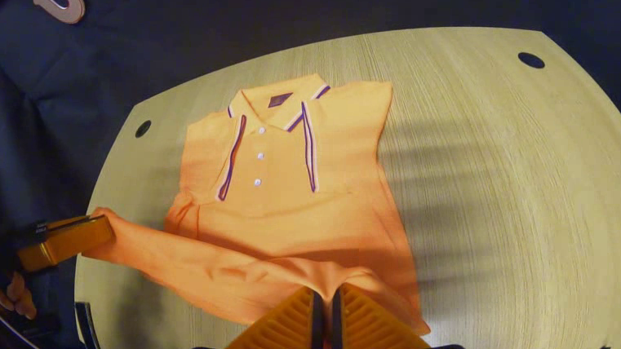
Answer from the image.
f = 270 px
Q1. Based on this photo, what's the distance between the spot at [498, 324] and the spot at [390, 307]? Give it in inches. Roughly is fine. Digits only.
A1. 6

Q2. At what distance from the camera does the spot at [208, 30] appear? Give it in inches. Roughly is fine. Digits only.
A2. 17

Q3. Point to the shirt, then give the depth in inches.
A3. [287, 205], 12 inches

Q4. How far does the table at [532, 205] lie from the point of view of this shot? Give it in inches. Roughly is fine. Digits only.
A4. 8

